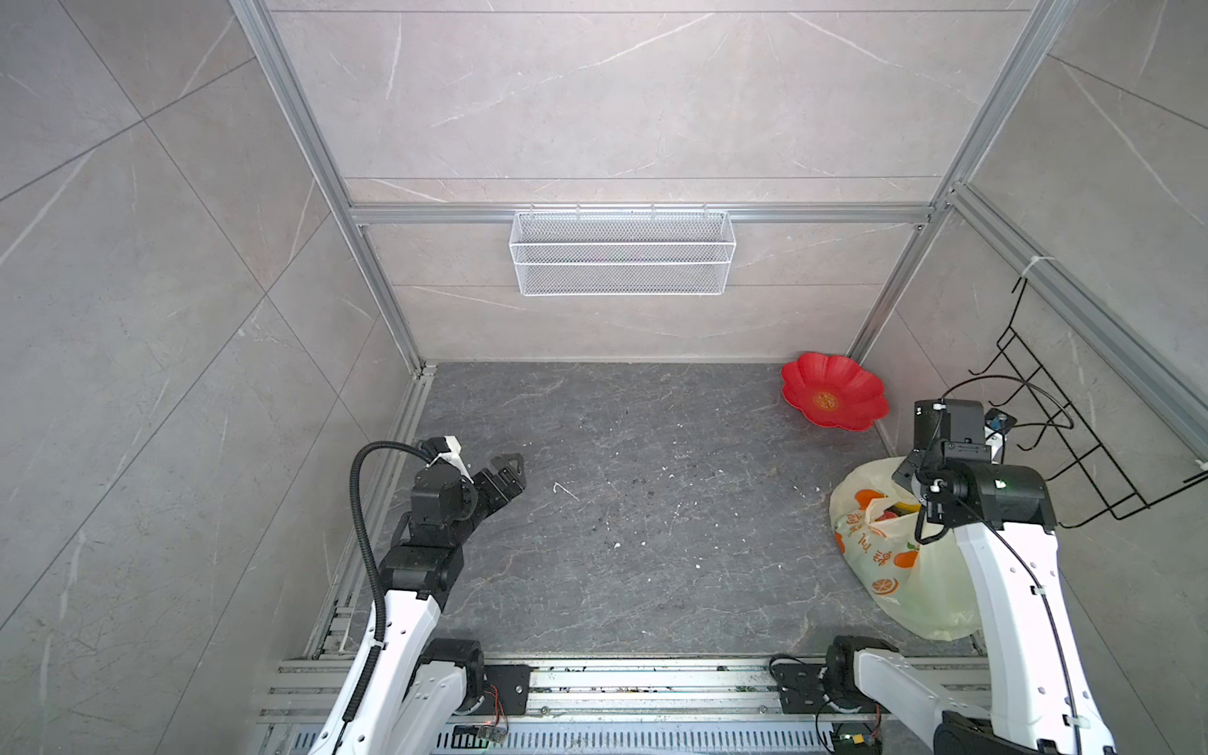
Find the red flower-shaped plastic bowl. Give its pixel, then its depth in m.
(830, 391), 1.168 m
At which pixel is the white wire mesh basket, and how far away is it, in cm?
(650, 258), 95.7 cm
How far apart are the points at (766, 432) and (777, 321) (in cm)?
29.3
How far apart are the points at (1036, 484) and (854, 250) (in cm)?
72.9
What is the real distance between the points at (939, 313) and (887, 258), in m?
0.17
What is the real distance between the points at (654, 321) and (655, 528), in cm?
52.0
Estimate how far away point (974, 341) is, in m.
0.87
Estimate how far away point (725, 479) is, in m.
1.01
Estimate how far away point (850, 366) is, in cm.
117.1
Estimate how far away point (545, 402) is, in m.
1.15
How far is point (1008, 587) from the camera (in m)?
0.41
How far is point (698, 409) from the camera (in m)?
1.13
